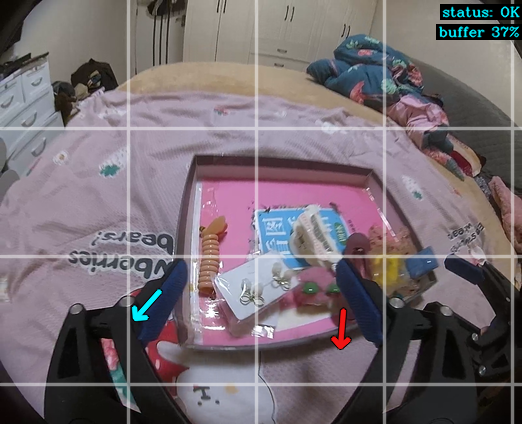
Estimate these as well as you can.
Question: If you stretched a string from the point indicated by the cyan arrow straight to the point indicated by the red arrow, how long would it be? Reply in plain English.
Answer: 17.9 cm or so.

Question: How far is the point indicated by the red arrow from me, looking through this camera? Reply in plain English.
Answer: Approximately 15.0 cm.

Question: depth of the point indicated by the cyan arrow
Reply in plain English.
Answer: Somewhere near 6.0 cm.

